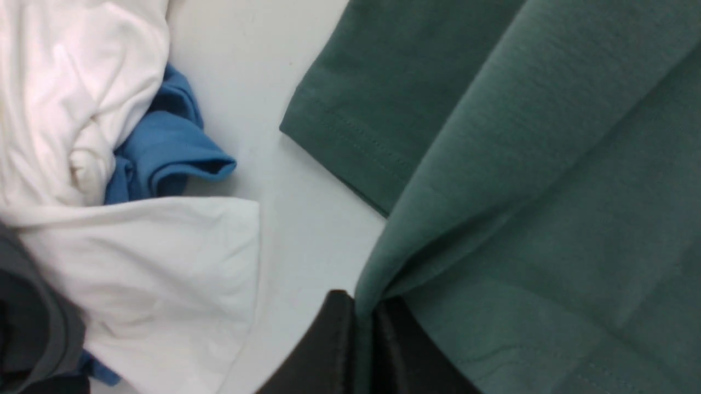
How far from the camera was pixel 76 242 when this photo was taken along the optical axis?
0.742ft

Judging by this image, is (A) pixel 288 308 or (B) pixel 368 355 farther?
(A) pixel 288 308

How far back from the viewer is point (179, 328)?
0.28 metres

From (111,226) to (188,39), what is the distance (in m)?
0.11

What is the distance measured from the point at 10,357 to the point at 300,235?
157 mm

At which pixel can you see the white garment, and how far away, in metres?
(72, 110), 0.235 metres

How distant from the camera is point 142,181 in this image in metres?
0.24

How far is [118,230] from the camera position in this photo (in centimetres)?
22.9

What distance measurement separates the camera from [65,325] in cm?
24.0

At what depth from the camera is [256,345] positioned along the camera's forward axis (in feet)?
0.89

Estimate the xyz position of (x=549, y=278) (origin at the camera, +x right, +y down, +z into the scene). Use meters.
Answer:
(0.066, 0.025, 0.166)

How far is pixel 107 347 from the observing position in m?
0.27

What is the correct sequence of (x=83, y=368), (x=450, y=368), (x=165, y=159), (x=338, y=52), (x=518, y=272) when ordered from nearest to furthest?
1. (x=450, y=368)
2. (x=518, y=272)
3. (x=338, y=52)
4. (x=165, y=159)
5. (x=83, y=368)

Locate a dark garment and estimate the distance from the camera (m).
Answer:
(33,317), 0.232 m

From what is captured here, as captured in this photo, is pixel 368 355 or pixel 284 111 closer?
pixel 368 355

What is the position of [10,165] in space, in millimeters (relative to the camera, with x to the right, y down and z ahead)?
(-154, -17, 223)

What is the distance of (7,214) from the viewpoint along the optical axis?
0.22m

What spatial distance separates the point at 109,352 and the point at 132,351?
0.038 feet

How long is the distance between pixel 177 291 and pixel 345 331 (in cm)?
18.2
